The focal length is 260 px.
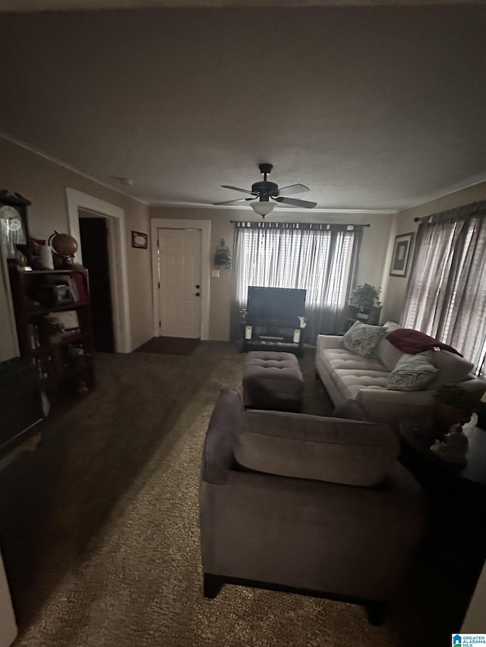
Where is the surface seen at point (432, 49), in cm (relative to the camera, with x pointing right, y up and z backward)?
(76, 110, -103)

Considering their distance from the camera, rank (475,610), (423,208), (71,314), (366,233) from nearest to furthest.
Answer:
(475,610) < (71,314) < (423,208) < (366,233)

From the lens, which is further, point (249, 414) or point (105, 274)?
point (105, 274)

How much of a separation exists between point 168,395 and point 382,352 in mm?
2442

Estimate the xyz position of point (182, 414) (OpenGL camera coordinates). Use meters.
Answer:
(-0.60, -0.90, -2.54)

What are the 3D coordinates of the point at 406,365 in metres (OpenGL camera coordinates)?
(1.35, -0.35, -2.13)

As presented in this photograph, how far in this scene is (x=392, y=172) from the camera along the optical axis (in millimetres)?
2414

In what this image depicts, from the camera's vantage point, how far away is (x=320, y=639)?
1.07 meters

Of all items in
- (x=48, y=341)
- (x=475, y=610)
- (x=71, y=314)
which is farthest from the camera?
(x=71, y=314)

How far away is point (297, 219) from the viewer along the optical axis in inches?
170

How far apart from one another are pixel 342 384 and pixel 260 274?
103 inches

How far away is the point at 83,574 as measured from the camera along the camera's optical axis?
125 cm

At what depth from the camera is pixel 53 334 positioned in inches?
94.2

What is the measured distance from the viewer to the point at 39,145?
2.15 m

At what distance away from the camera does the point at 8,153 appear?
203cm

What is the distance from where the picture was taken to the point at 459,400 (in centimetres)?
132

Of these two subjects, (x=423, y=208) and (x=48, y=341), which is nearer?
(x=48, y=341)

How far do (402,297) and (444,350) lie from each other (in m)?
1.63

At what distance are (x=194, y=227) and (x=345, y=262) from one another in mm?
2642

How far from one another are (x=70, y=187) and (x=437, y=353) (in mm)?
3878

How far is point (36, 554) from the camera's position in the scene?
51.9 inches

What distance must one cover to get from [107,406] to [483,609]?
2.77 m

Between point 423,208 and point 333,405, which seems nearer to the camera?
point 333,405
